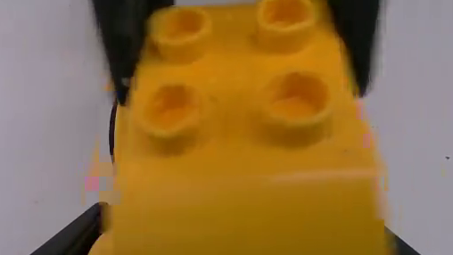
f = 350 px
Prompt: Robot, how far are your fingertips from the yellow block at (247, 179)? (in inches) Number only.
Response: 2.2

